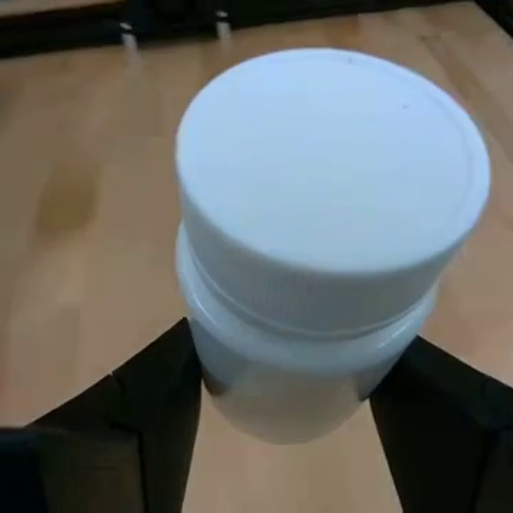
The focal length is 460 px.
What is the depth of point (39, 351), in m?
0.279
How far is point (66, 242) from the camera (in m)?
0.336
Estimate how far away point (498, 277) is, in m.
0.290
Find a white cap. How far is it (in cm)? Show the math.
Pixel: (332, 161)
Edges: (181, 191), (488, 191)
Size in the image = 488 - 181 = 307 px
Actual size ≈ 3.3 cm
Depth = focal length × actual size / size in the image = 460 × 3.3 / 307 = 4.9 cm
